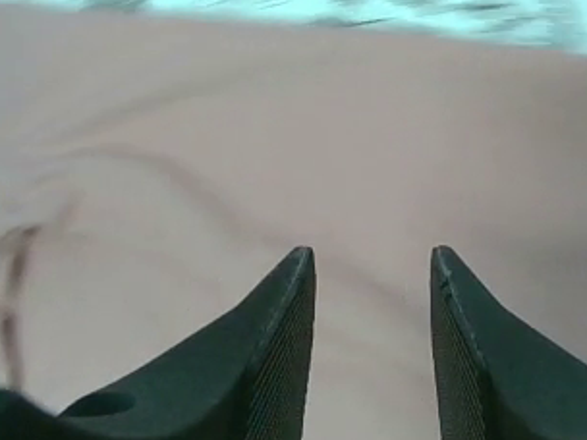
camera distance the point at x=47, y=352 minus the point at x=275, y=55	9.2cm
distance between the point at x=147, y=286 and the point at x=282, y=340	23.9cm
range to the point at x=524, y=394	7.7cm
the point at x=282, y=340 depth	10.3cm
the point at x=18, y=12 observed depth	38.6cm
